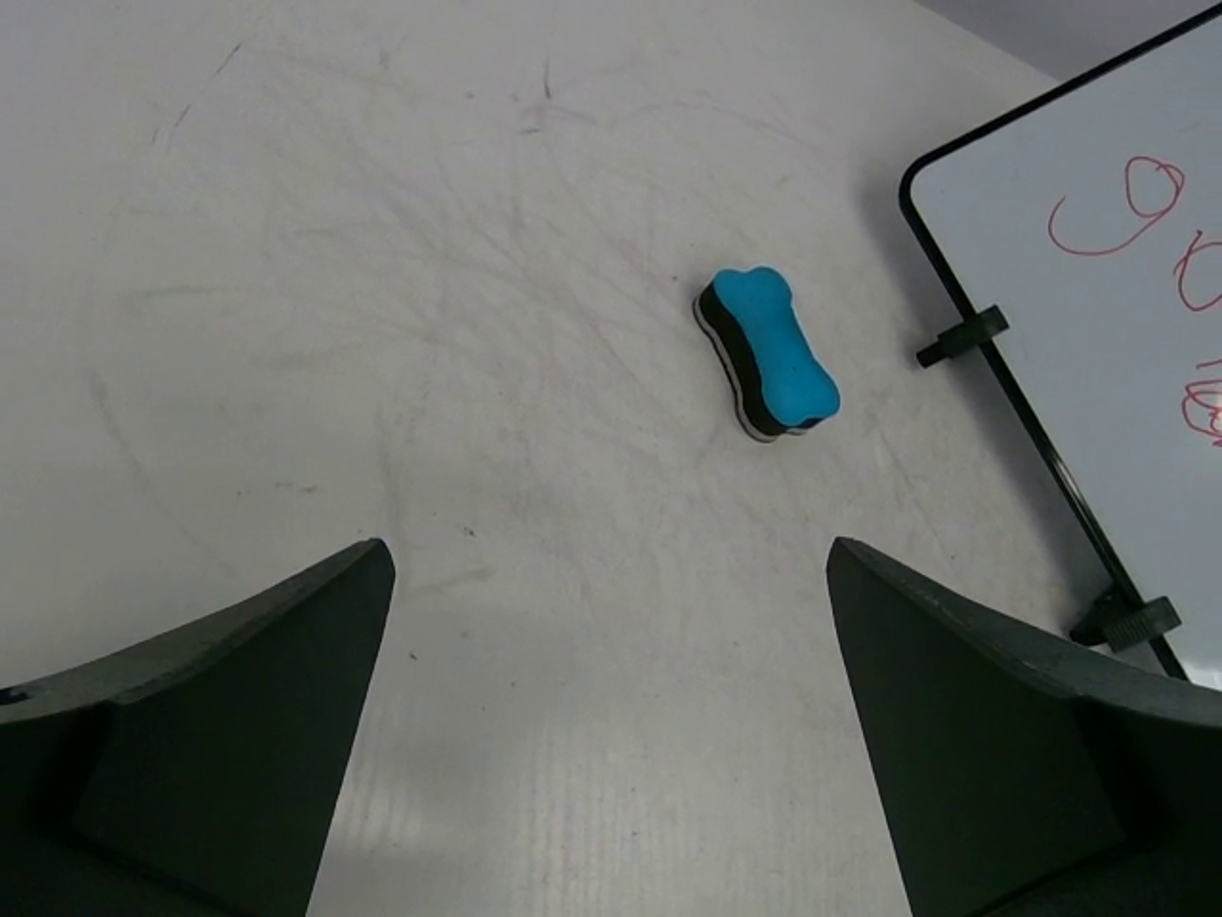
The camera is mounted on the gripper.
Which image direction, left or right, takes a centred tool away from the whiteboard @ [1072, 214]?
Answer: left
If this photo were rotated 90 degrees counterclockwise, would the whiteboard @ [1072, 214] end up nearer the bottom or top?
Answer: top
